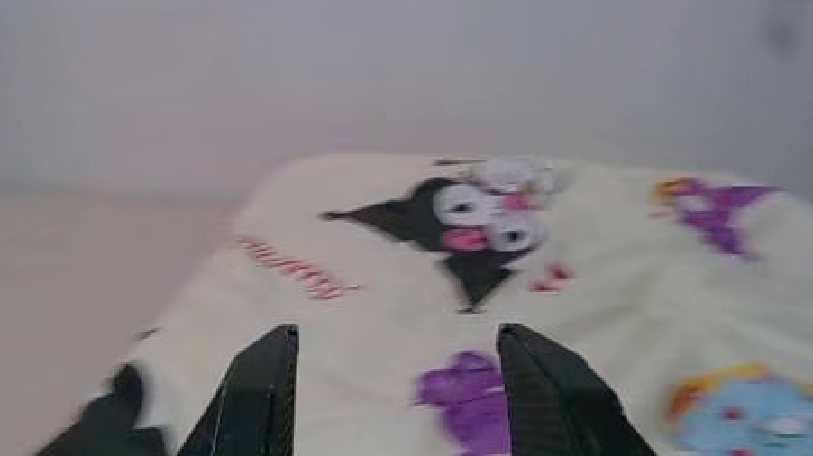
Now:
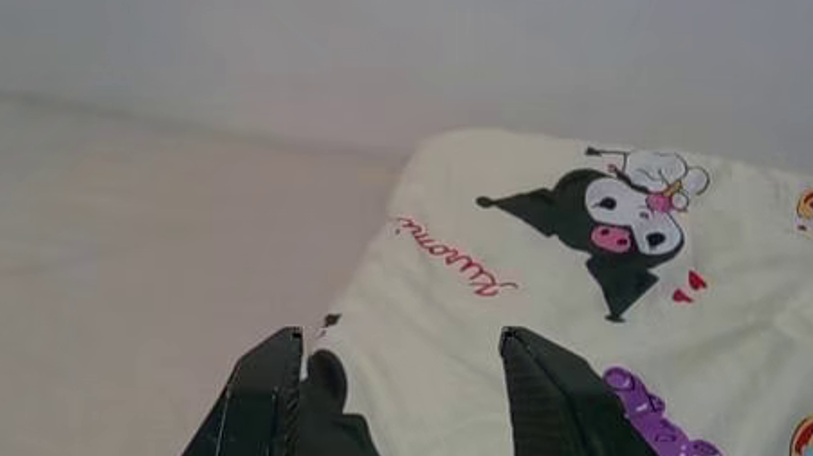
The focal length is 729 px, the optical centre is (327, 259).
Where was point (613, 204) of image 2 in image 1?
[467, 208]
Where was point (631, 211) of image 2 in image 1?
[485, 213]
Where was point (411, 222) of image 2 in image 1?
[250, 239]
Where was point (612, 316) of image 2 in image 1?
[468, 309]
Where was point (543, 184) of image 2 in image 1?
[393, 195]
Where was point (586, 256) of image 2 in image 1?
[439, 257]
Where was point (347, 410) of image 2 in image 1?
[141, 424]
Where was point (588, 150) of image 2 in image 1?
[438, 162]
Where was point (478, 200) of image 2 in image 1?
[324, 215]
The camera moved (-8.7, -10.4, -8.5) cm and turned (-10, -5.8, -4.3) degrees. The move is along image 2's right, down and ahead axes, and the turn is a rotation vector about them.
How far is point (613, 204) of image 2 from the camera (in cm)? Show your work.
Same point in image 1: (467, 208)
Lens distortion: small
With the camera's turn undone = (467, 208) rotated by (10, 5.8, 4.3) degrees = (559, 88)
Shift in y = 88 − 204 = -116 px
Pixels from centre = 88 − 259 = -171 px
Depth = (focal length × move down − pixels from centre × move ahead) / shift = (729 × (-10.4) − (-171) × (-8.5)) / (-116) = (-7581.6 − 1453.5) / (-116) = -9035.1 / (-116) = 77.9 cm
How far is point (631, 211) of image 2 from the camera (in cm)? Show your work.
Same point in image 1: (485, 213)
Lens distortion: small
With the camera's turn undone = (485, 213) rotated by (10, 5.8, 4.3) degrees = (578, 95)
Shift in y = 95 − 211 = -116 px
Pixels from centre = 95 − 259 = -164 px
Depth = (focal length × move down − pixels from centre × move ahead) / shift = (729 × (-10.4) − (-164) × (-8.5)) / (-116) = (-7581.6 − 1394) / (-116) = -8975.6 / (-116) = 77.4 cm
